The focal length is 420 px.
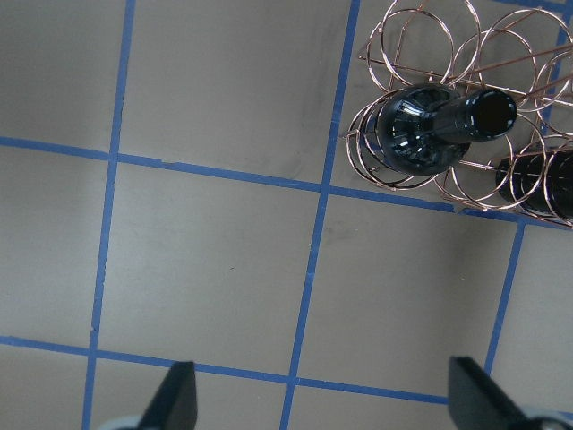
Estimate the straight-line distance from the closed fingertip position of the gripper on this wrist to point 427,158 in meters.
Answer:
0.205

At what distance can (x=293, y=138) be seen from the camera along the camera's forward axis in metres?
0.472

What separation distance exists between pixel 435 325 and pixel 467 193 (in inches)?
6.41

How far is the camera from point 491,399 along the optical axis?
11.5 centimetres

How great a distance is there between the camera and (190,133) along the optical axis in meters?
0.471

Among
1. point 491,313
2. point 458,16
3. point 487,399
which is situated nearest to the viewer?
point 487,399

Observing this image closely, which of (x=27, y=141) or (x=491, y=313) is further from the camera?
(x=491, y=313)

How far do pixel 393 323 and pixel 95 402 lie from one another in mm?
378

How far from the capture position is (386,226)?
48.6cm

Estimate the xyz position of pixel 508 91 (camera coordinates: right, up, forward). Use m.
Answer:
(0.248, 0.139, 0.470)

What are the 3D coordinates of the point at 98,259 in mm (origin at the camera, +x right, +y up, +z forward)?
(-223, -52, 488)

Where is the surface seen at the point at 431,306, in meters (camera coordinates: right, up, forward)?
(0.172, -0.110, 0.499)

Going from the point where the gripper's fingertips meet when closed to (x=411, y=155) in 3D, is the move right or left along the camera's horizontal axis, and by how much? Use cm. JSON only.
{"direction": "right", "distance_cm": 8.1}

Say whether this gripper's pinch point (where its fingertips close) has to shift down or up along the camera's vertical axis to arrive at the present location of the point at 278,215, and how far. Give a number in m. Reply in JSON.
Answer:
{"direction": "up", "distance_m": 0.057}

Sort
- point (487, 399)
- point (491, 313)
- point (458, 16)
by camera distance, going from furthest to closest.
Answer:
1. point (491, 313)
2. point (458, 16)
3. point (487, 399)

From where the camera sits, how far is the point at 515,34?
1.469 feet

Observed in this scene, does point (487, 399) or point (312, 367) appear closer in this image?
point (487, 399)

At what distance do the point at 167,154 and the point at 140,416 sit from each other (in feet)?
1.060

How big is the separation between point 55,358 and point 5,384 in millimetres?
73

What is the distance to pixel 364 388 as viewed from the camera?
0.511m

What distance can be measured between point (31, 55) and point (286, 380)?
0.475 metres

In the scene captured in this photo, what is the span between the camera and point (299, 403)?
1.684 feet

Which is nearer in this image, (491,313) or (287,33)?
(287,33)

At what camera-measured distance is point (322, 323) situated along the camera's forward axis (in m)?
0.500

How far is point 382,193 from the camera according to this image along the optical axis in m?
0.481

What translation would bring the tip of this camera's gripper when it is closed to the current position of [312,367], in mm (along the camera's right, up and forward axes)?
(18, -128, 347)

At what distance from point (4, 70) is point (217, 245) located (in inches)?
12.04
